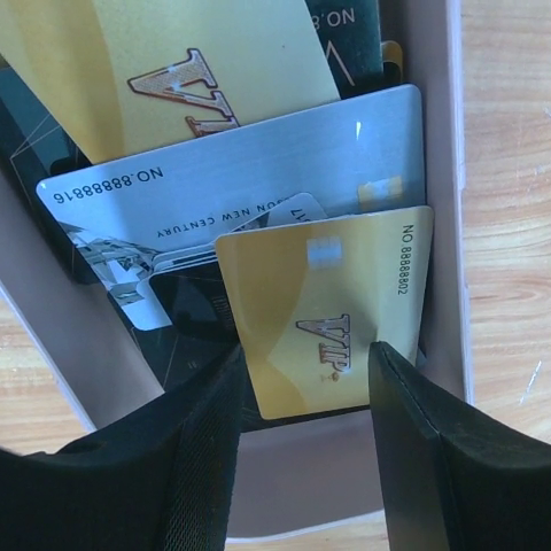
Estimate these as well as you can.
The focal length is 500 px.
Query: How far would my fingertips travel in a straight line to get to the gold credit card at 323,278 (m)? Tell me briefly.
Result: Close to 0.028 m.
